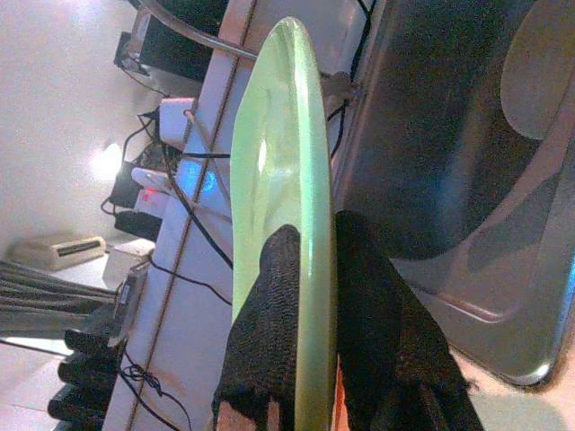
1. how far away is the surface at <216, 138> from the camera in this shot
Approx. 59.6 cm
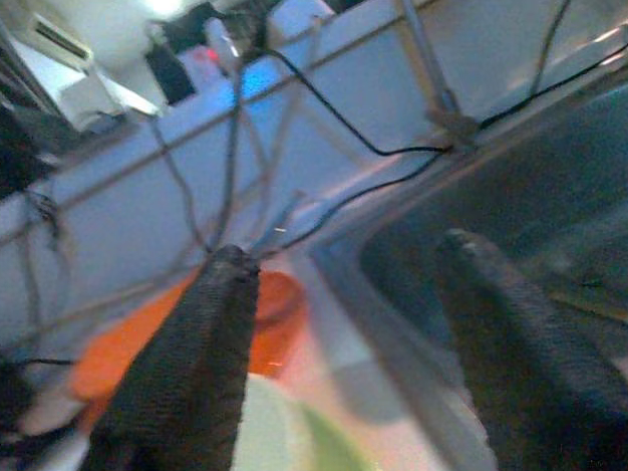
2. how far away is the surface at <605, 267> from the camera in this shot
Approx. 51.0 cm
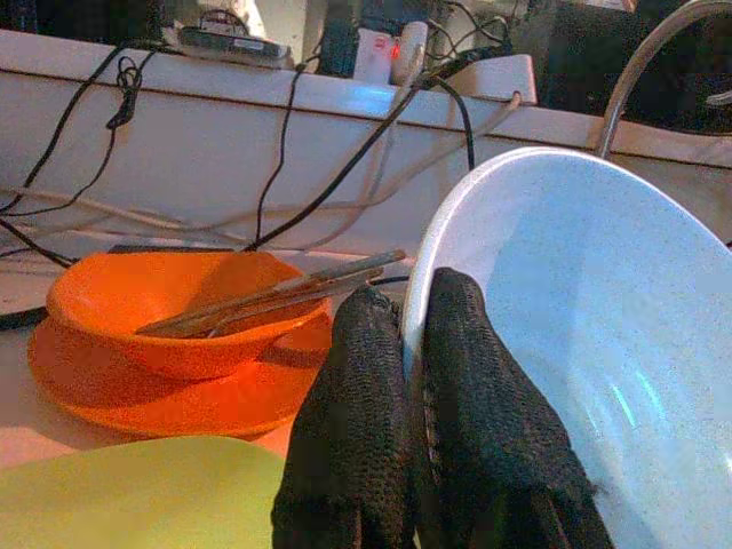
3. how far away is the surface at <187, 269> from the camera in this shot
Approx. 42.4 cm
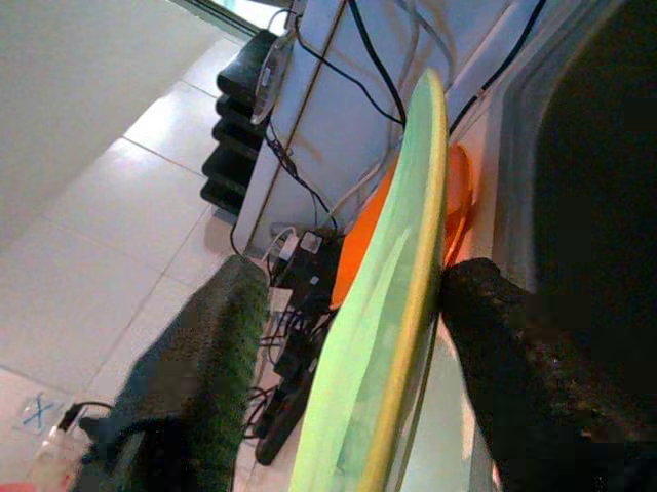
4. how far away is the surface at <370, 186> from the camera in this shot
Approx. 67.6 cm
